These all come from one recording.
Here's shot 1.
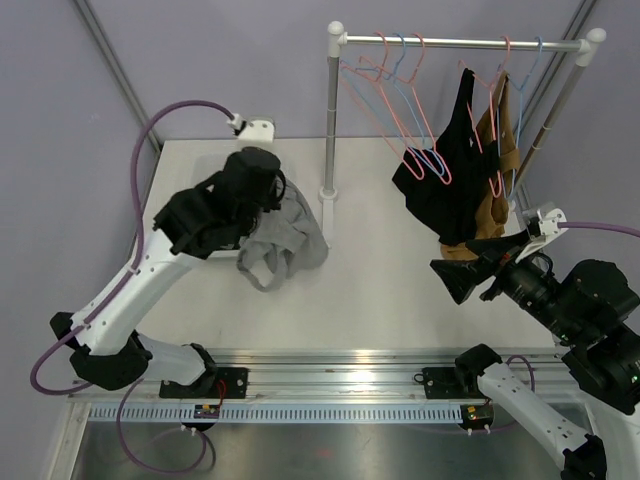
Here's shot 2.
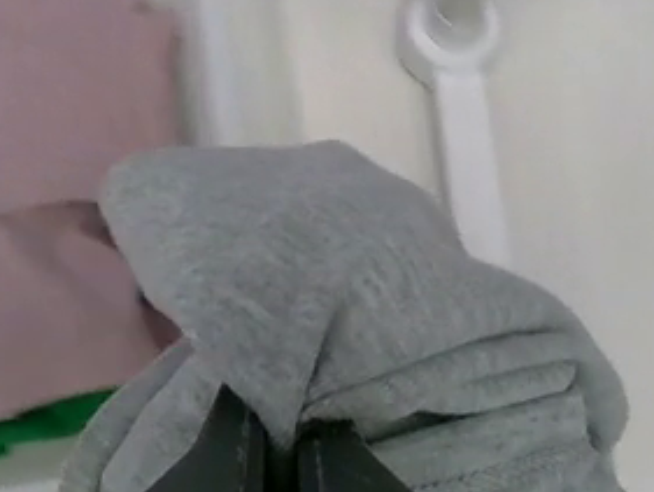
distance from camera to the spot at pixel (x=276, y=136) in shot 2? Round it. 55 centimeters
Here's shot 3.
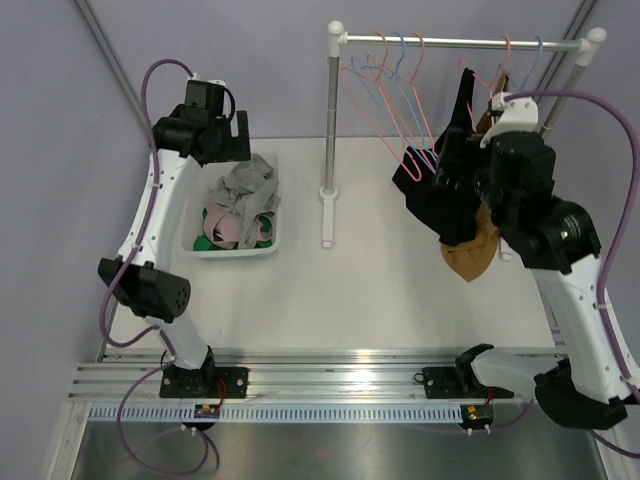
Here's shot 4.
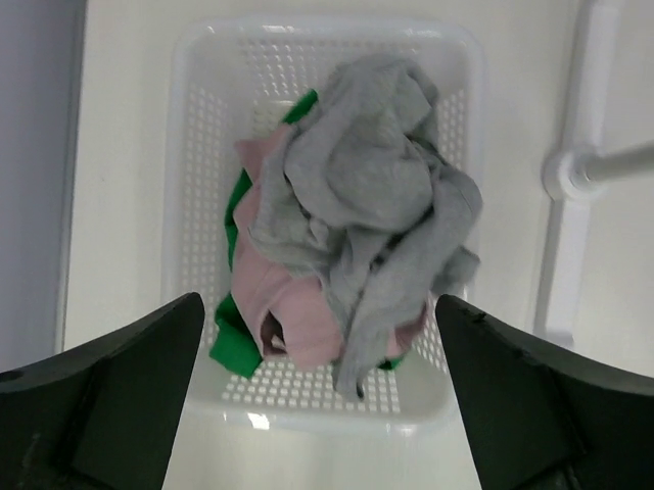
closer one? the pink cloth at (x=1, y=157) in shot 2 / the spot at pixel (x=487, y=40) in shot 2 The pink cloth at (x=1, y=157) in shot 2
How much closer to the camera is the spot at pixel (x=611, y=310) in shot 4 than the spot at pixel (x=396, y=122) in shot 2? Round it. 12 centimeters
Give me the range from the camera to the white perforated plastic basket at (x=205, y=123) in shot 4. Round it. 38 centimeters
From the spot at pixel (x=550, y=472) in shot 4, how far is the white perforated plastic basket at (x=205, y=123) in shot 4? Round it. 38 centimeters
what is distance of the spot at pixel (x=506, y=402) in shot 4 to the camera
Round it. 9 centimeters
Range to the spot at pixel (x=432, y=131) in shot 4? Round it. 36 centimeters
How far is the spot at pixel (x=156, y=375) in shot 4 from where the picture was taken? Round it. 10 centimeters
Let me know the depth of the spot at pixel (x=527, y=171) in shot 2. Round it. 54 centimeters
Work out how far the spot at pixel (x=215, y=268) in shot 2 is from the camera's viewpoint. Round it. 13 centimeters
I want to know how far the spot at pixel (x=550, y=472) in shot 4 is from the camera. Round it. 8 centimeters
